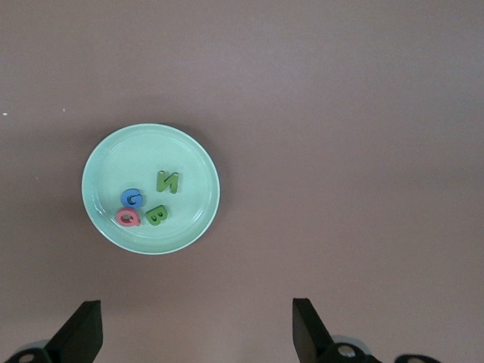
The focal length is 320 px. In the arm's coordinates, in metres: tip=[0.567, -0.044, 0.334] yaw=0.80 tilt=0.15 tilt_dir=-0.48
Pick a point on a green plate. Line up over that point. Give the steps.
Green plate: at (128, 160)
Spot straight below the gripper: (199, 170)
Gap right in the image: about -0.103 m
Gap up in the image: about 0.017 m
Image right, in the arm's axes = (cos(yaw), sin(yaw)) = (cos(0.80), sin(0.80)) = (0.697, 0.717)
Image up, in the arm's axes = (-sin(yaw), cos(yaw)) = (-0.717, 0.697)
Move = gap right * image right + gap up * image up = -0.103 * (0.697, 0.717) + 0.017 * (-0.717, 0.697) = (-0.084, -0.062) m
Target = tip + move = (0.567, -0.044) + (-0.084, -0.062) = (0.483, -0.106) m
Length of the move = sqrt((-0.084)^2 + (-0.062)^2) = 0.104 m
Already lined up (within 0.02 m)? 0.104 >= 0.02, so no
